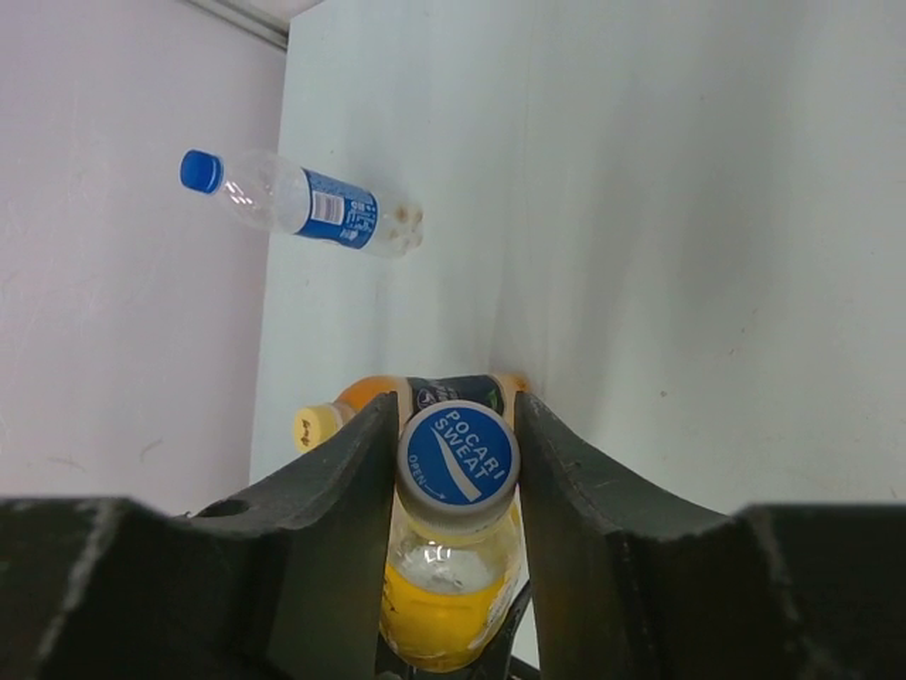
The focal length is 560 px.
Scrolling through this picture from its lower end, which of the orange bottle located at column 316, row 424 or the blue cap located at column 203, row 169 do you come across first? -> The orange bottle.
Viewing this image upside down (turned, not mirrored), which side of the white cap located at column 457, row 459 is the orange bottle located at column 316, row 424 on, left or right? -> Right.
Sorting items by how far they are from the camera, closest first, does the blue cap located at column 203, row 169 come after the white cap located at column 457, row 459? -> Yes.
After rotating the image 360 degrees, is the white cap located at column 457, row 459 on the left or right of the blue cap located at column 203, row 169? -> Right.
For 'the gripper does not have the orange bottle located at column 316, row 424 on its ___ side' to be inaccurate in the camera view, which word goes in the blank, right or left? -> Left.
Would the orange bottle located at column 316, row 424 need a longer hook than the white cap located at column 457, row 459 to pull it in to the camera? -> Yes.
